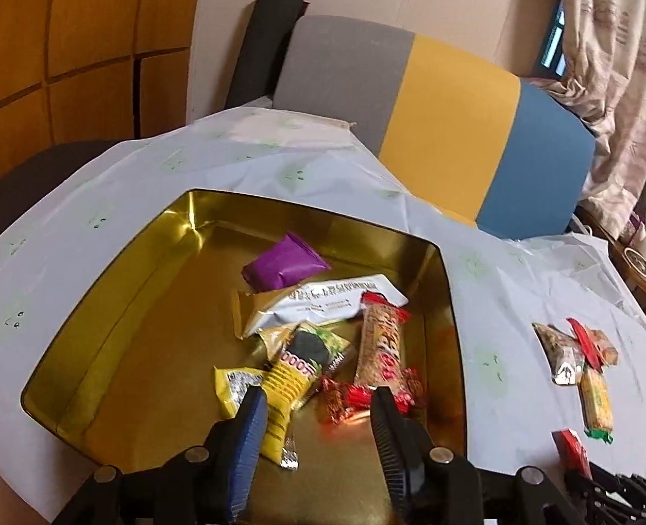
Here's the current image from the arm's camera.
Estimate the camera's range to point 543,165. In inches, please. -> 33.9 in
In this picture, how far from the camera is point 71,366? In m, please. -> 0.166 m
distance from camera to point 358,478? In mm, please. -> 176 mm
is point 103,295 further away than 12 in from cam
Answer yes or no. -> no
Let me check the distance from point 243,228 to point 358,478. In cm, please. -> 27.7 cm
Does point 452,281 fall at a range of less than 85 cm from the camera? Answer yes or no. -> yes
